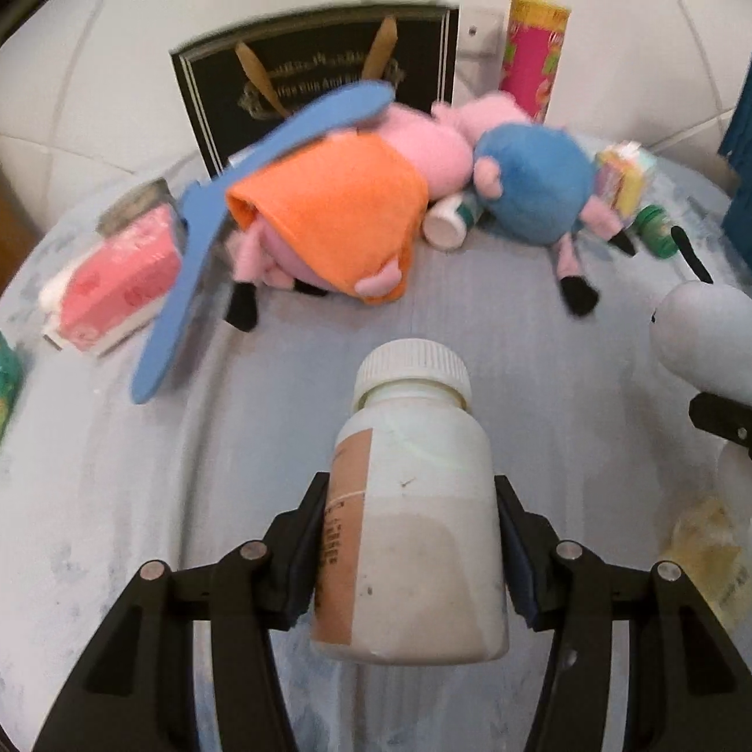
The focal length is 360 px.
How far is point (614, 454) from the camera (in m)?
0.188
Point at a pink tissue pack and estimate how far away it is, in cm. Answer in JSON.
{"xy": [136, 262], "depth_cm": 18.4}
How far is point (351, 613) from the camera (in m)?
0.068
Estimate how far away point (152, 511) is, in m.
0.169
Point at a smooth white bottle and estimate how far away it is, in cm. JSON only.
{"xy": [409, 588], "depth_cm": 7.1}
